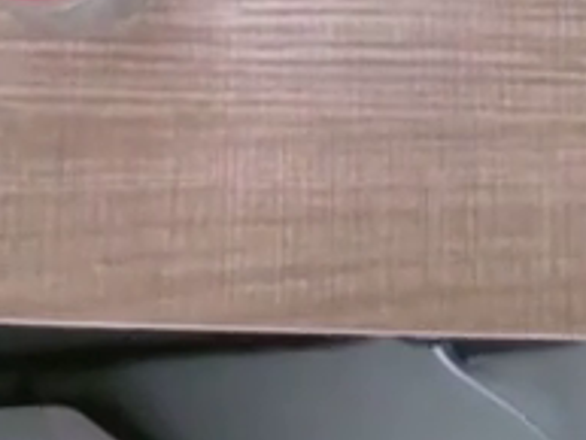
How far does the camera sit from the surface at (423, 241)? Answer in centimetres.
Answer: Maybe 26.2 cm.
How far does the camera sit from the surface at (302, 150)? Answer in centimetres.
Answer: Maybe 26.4 cm.
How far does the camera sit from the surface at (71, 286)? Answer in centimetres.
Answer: Maybe 26.2 cm.
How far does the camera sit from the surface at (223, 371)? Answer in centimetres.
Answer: Maybe 96.7 cm.
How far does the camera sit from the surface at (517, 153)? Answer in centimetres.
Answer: Maybe 26.3 cm.
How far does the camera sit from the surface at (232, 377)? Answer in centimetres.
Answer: Maybe 96.6 cm.
